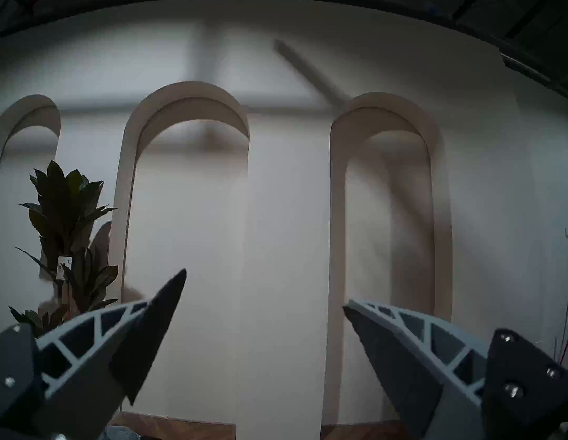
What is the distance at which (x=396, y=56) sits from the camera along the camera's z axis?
1734 millimetres

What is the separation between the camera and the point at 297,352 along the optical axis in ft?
4.55

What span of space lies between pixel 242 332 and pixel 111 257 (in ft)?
2.94

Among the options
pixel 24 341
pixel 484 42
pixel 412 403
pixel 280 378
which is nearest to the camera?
pixel 24 341

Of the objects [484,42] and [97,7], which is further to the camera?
[484,42]

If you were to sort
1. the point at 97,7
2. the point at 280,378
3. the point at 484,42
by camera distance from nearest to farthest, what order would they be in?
the point at 280,378
the point at 97,7
the point at 484,42

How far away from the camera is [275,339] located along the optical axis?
4.544 feet

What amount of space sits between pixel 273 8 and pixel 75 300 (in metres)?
2.32

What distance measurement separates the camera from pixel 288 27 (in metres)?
1.69

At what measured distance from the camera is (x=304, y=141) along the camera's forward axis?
1.56 metres

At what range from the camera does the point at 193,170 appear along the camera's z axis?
1669mm

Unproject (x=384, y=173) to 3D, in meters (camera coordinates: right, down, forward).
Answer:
(0.699, -0.320, 1.786)

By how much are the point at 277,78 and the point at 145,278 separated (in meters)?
1.55

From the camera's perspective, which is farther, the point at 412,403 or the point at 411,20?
the point at 411,20

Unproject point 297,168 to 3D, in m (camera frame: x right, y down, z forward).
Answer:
(0.085, -0.309, 1.536)

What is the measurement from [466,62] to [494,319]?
75.57 inches

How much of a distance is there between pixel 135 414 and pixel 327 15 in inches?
121.37

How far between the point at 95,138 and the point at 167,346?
1409mm

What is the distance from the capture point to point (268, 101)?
1584 millimetres

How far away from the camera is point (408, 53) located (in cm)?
175.1

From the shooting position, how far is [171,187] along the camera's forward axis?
164.1 centimetres

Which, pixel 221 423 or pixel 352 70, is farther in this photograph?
pixel 352 70

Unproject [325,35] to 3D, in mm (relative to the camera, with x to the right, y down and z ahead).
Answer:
(303, -1292, 1703)
